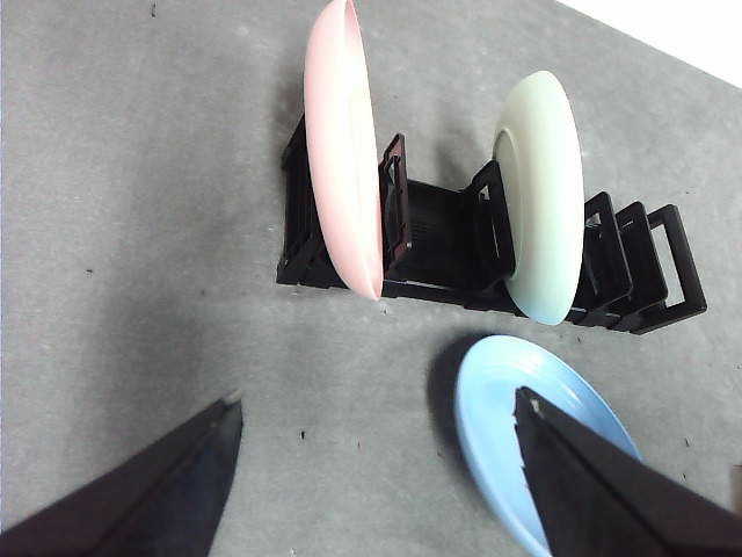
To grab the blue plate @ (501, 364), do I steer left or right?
My answer: right.
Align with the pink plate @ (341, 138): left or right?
Left, as far as I can tell.
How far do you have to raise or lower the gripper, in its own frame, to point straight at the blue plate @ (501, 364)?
Move 15.5cm down.
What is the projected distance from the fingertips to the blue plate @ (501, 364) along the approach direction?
About 29.1cm along the axis.
